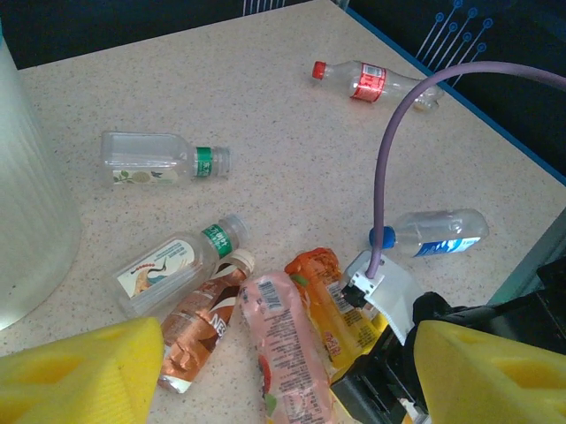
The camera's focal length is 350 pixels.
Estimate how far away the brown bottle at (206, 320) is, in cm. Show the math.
Actual size ≈ 5.4 cm
Opposite edges: (178, 303), (224, 332)
Size in pixels = √((224 - 178)² + (332 - 303)²) = 54 px
Distance = focal length · actual size / size in pixels = 350 · 5.4 / 54 = 35.0 cm
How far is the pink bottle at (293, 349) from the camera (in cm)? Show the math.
Actual size ≈ 5.5 cm
Opposite edges: (259, 358), (314, 345)
Size in pixels = √((314 - 259)² + (358 - 345)²) = 57 px
Distance = focal length · actual size / size in pixels = 350 · 5.5 / 57 = 33.8 cm
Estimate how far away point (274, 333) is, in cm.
33.3
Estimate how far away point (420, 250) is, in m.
0.453
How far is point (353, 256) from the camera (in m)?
0.469
